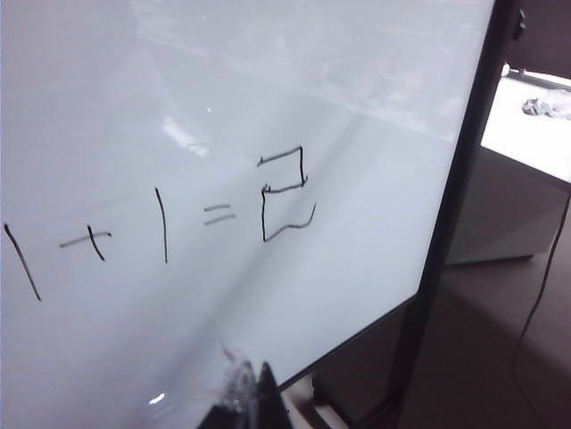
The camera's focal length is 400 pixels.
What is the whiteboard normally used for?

Writing and drawing with erasable markers

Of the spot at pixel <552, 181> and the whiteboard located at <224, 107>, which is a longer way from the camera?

spot at pixel <552, 181>

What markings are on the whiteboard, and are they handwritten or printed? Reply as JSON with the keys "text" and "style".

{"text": "1+1=2", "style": "handwritten"}

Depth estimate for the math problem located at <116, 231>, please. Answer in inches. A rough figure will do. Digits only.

12

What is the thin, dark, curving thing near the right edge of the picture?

It looks like a thin dark cable.

